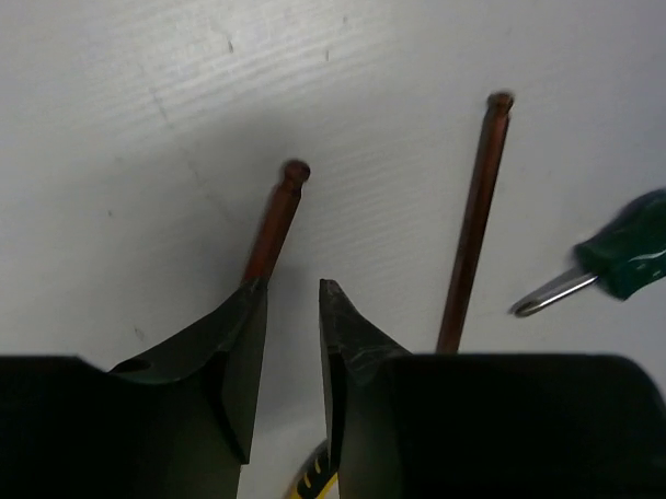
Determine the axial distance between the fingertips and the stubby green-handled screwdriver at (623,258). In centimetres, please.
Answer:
approximately 3 cm
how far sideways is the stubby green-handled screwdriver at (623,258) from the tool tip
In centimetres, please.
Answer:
15 cm to the right
